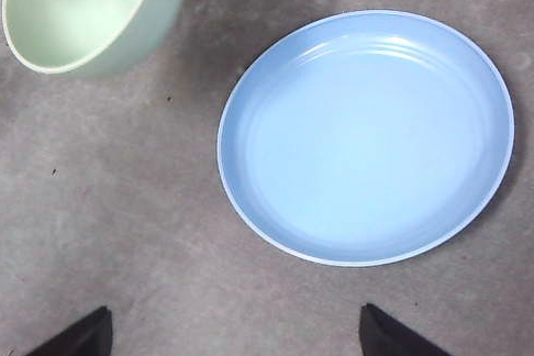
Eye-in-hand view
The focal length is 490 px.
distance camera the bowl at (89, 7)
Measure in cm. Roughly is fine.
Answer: 36cm.
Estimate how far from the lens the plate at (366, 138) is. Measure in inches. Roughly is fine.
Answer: 14in.
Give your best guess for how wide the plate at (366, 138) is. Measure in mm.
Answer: 200mm.
